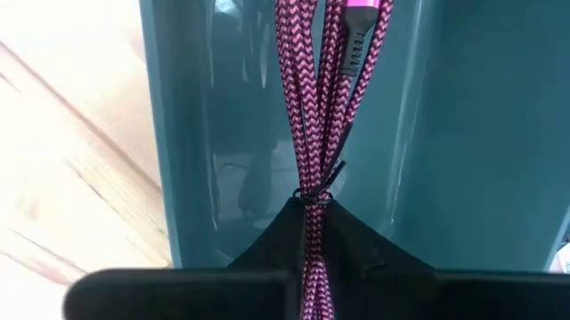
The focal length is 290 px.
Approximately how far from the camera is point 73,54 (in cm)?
11.8

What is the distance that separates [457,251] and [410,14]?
0.127 metres

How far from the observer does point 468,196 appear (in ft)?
0.485

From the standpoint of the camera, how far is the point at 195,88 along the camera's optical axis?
0.131m

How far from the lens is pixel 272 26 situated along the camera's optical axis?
0.133 meters

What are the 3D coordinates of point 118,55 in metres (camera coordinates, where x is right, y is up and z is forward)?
(-0.071, 0.045, 0.122)

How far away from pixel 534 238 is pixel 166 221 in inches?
6.53

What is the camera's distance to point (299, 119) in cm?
9.1

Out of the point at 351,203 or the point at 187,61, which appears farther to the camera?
the point at 351,203

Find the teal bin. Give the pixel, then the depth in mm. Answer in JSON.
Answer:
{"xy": [463, 133], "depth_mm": 146}

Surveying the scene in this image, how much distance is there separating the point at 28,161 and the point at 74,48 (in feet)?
0.174

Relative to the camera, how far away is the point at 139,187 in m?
0.142

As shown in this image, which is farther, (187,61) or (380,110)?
(380,110)

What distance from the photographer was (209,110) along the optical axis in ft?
0.450

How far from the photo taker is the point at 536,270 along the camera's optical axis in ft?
0.402

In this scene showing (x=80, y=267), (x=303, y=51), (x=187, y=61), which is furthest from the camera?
(x=80, y=267)

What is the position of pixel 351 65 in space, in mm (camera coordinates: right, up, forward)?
(20, 29, 88)

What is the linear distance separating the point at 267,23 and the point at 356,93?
2.52 inches
